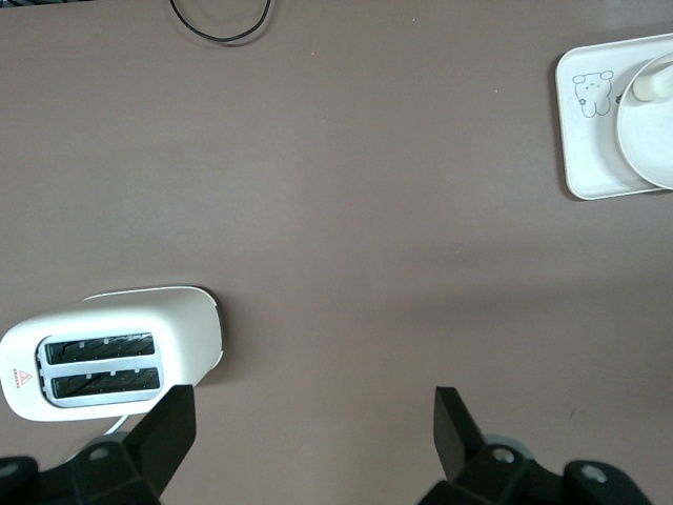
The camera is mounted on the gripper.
<question>Q: distance between the spot at pixel (176, 269) and the spot at pixel (585, 178) (centimeters)? No need to be exact.</question>
<answer>Roughly 63 centimetres.</answer>
<question>How far is the spot at pixel (585, 178) from me, looking through this camera (centimeters)? No need to be exact.</question>
<answer>Roughly 61 centimetres.</answer>
<question>What is the distance between the tray @ (590, 147) and the plate @ (655, 130), measured point to point (centimeters)? No need to be exact.</question>
<answer>Roughly 10 centimetres.</answer>
<question>Estimate the camera's range to the tray @ (590, 147). Use centimeters. No need to be exact.</question>
<answer>Roughly 60 centimetres.</answer>
<question>Checking: how far is the plate @ (655, 130) from my camera right now (centimeters)? No need to be exact.</question>
<answer>Roughly 60 centimetres.</answer>
<question>Give the depth of the spot at pixel (645, 437) relative to the camera. Use centimeters. No need to be exact.</question>
<answer>Roughly 64 centimetres.</answer>
<question>How far apart, point to point, are the spot at pixel (567, 199) and the spot at pixel (88, 185) (centimeters)? No need to be exact.</question>
<answer>Roughly 73 centimetres.</answer>
<question>Judging from the image, how far is the spot at pixel (508, 144) from the spot at pixel (645, 437) (centimeters)? No need to be exact.</question>
<answer>Roughly 51 centimetres.</answer>
